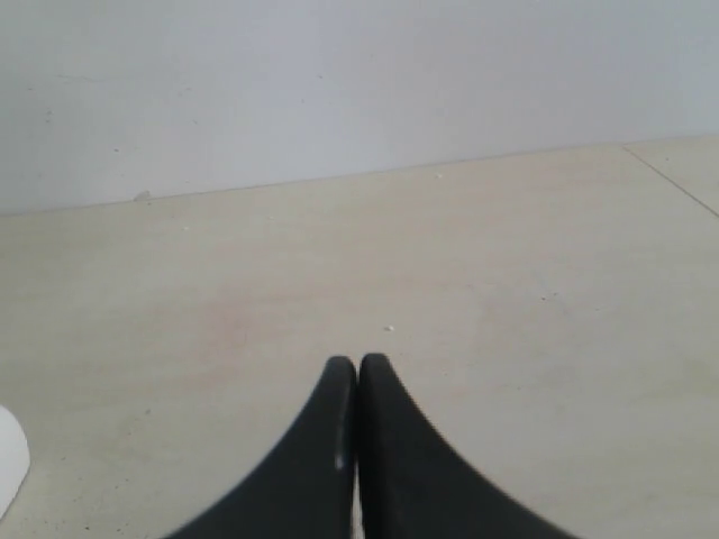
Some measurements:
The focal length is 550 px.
Operator: How far does pixel column 682, row 99 lie from the point of view of this shot in centimetres?
Robot: 67.3
Operator: Report the point-to-point distance between pixel column 184, row 17 and pixel column 97, row 477. In centimetres, please.
Robot: 45.3
Operator: In terms of distance from the camera, by what margin does pixel column 184, row 17 exceed pixel column 107, row 329 in centimetres?
Robot: 10.5
Operator: Depth check: is pixel column 147, row 509 in front of pixel column 381, row 127 from the camera's point of view? True or false?
Robot: True.
Operator: How far is pixel column 437, row 316 from where the picture was taken in centimetres?
Robot: 45.0
Operator: What's the depth of pixel column 97, row 477 in this frame in centimetres?
Robot: 35.0
